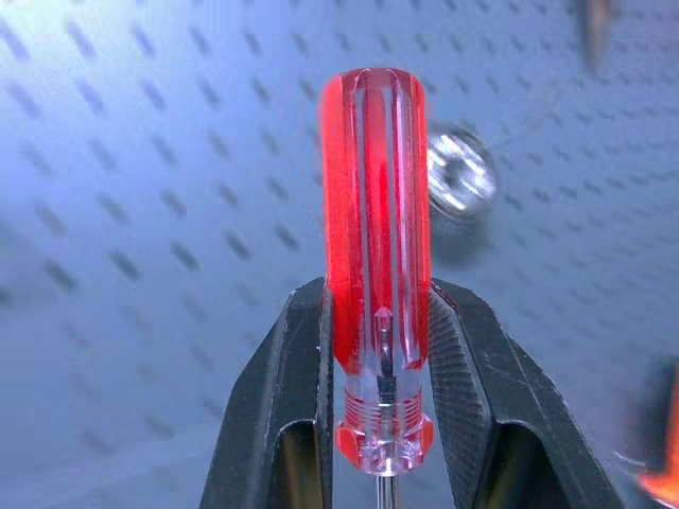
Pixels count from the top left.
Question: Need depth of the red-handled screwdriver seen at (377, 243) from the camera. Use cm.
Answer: 8.9 cm

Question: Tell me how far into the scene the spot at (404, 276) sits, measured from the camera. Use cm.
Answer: 9.0 cm

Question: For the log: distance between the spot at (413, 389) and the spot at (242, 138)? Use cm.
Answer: 13.0 cm

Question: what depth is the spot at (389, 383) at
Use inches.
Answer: 3.7 in

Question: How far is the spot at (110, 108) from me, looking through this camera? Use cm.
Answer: 16.4 cm

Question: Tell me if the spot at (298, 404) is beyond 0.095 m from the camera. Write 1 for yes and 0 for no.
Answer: 0

